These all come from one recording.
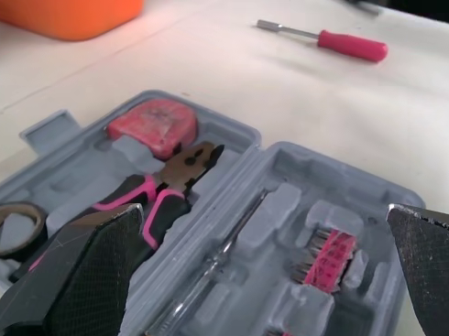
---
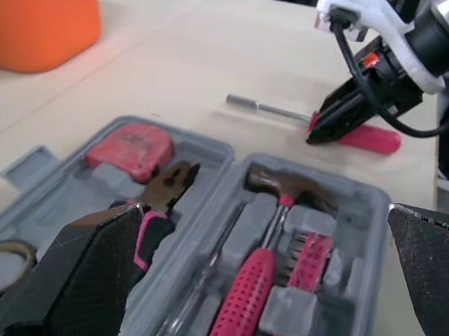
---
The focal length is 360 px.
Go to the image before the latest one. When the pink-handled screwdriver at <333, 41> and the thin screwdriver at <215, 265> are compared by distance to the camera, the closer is the thin screwdriver.
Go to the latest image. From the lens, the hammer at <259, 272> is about 22.1 cm away.
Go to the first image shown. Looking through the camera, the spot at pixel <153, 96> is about 32.8 cm away.
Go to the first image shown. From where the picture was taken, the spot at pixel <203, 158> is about 27.1 cm away.
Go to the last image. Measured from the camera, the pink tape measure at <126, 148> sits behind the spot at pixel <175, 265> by 8.4 cm.
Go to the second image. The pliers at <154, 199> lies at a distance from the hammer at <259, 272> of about 9.6 cm.
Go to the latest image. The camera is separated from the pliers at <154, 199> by 26.6 cm.
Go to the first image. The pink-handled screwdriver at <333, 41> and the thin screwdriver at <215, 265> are 36.4 cm apart.
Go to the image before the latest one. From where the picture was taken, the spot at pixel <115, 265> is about 8.2 cm away.
